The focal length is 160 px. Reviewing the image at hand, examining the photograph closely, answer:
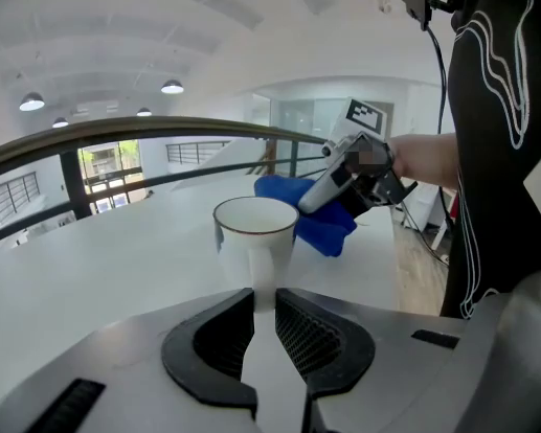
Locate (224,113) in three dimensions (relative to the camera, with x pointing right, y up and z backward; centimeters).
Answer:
(-123.1, 281.4, -372.9)

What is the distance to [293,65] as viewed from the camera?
237.6 cm

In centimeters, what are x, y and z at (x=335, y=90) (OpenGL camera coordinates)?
(171.1, 322.7, -327.1)

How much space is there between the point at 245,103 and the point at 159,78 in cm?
303.1

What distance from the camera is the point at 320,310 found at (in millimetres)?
74

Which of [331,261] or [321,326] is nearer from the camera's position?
[321,326]

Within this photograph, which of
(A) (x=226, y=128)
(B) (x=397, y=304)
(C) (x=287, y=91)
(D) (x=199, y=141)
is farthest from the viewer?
(D) (x=199, y=141)

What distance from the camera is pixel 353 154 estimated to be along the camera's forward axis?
181 millimetres

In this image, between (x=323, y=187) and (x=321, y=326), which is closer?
(x=321, y=326)

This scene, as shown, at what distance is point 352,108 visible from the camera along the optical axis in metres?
0.179

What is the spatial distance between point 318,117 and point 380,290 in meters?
5.053

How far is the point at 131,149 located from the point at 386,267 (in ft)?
22.273

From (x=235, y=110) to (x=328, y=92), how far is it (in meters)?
2.477

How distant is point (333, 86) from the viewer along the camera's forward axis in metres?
2.996

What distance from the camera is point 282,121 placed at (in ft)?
15.174

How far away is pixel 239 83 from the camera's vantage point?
306.2 centimetres

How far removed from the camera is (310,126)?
429.7cm

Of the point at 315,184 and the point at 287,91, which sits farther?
the point at 287,91

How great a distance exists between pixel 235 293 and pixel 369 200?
22.6cm

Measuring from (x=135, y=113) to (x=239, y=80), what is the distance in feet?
12.776

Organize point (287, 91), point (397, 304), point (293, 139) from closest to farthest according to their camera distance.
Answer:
point (397, 304), point (293, 139), point (287, 91)

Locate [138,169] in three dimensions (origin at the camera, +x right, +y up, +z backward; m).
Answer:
(-4.601, 1.619, -4.390)

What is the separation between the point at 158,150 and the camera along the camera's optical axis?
485.0 centimetres
